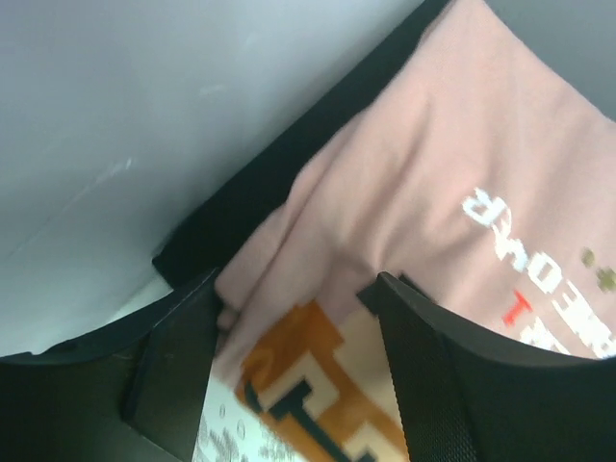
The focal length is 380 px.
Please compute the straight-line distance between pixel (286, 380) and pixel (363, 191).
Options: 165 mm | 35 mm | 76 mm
76 mm
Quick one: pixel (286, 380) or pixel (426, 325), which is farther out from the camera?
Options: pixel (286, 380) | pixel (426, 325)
pixel (286, 380)
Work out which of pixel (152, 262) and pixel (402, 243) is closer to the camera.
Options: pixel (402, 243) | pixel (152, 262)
pixel (402, 243)
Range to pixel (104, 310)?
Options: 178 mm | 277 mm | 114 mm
178 mm
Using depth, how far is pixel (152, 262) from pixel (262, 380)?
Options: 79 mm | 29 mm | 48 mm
79 mm
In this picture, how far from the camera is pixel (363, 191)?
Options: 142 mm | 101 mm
142 mm
